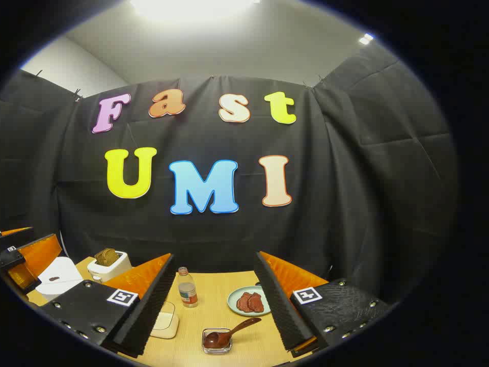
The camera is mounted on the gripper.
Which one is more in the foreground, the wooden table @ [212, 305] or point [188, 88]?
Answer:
The wooden table @ [212, 305]
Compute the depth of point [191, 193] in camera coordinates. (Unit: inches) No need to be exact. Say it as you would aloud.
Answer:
Thirty-one inches
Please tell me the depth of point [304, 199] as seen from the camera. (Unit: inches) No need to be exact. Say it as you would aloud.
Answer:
Thirty-five inches
